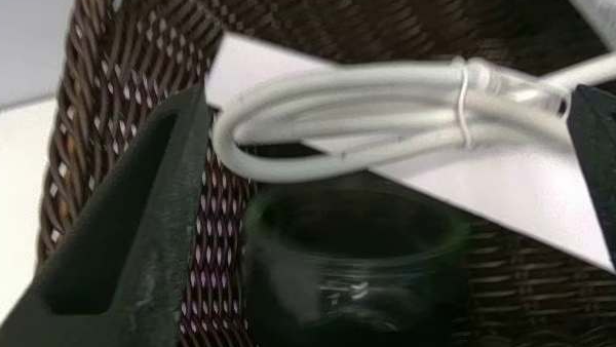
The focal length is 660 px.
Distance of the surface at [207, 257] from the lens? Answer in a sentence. Looking through the camera, the surface at [207, 257] is about 10.3 inches away.
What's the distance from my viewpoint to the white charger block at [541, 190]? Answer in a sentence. From where the picture was taken, the white charger block at [541, 190] is about 7.5 inches away.
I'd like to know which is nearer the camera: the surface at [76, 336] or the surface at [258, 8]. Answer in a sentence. Of the surface at [76, 336] and the surface at [258, 8], the lower depth value goes to the surface at [76, 336].
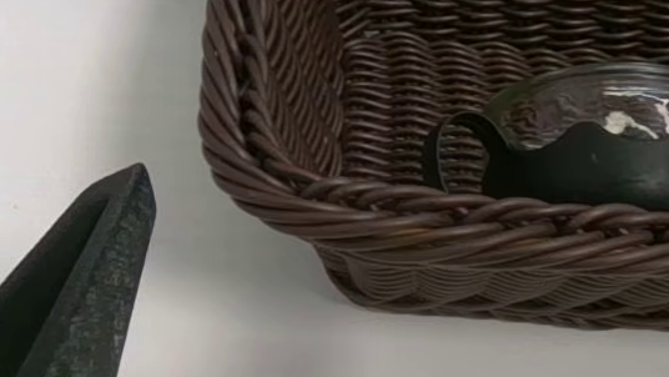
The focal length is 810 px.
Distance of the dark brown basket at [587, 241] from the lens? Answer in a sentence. Looking through the camera, the dark brown basket at [587, 241] is about 7.0 inches away.
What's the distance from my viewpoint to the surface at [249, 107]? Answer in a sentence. From where the picture was taken, the surface at [249, 107] is about 8.0 inches away.
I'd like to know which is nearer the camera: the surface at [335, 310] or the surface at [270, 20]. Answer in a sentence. Of the surface at [335, 310] and the surface at [270, 20], the lower depth value goes to the surface at [270, 20].
